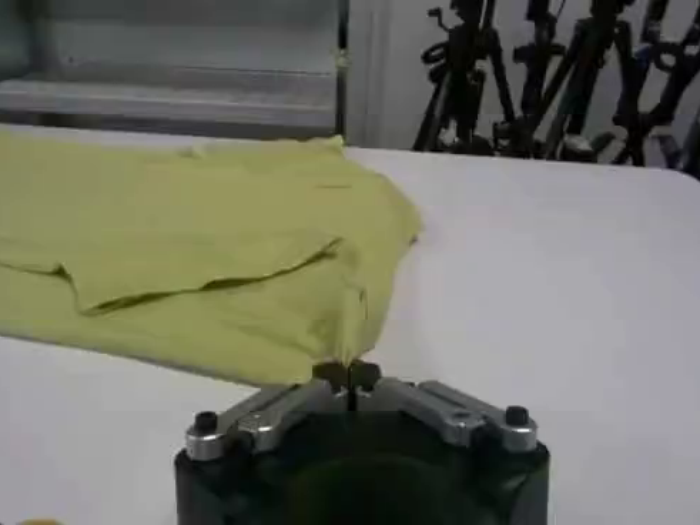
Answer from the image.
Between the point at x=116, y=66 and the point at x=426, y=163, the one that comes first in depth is the point at x=426, y=163.
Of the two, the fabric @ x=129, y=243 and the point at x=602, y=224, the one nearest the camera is the fabric @ x=129, y=243.
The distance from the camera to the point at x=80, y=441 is 7.8in.
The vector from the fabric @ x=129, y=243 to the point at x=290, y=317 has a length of 5.8in.
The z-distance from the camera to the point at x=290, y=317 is 10.8in.
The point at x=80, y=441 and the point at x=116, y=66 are 54.0in apart.
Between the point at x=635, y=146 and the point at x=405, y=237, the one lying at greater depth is the point at x=635, y=146.
